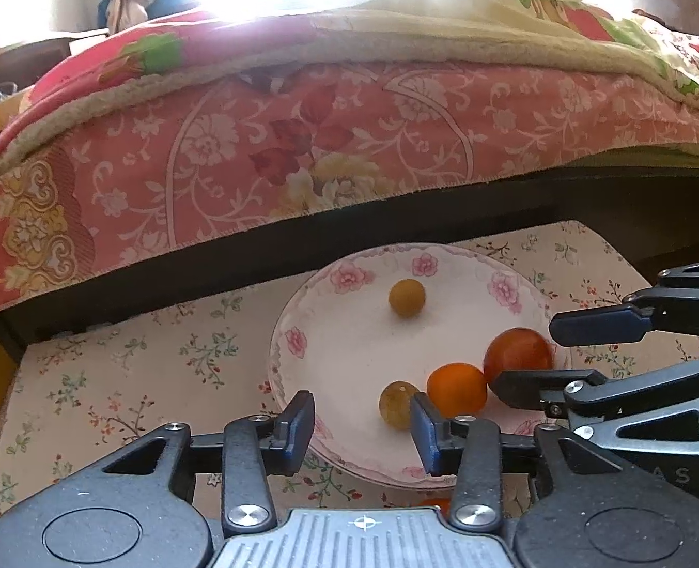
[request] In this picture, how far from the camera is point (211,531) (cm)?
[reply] 5.2
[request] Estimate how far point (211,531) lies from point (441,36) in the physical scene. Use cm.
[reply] 32.8
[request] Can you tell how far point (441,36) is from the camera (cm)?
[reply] 25.6
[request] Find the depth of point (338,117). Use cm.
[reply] 27.3
